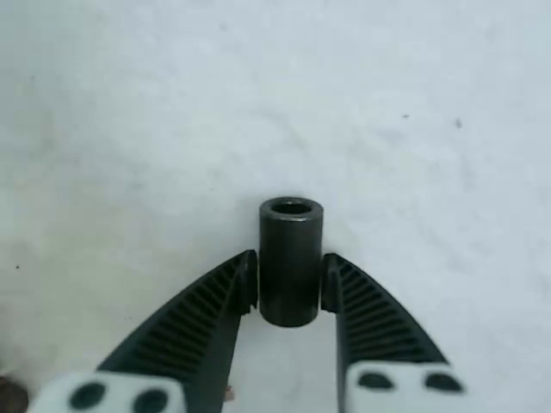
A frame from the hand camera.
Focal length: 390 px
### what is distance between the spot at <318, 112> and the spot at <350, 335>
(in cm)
6.9 cm.

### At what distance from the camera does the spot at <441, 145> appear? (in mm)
129 mm.

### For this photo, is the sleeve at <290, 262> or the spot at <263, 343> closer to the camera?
The sleeve at <290, 262>.

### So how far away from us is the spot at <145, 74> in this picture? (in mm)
120 mm.

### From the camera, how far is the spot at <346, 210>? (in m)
0.136 m.

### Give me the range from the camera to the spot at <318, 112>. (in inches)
4.9 in.

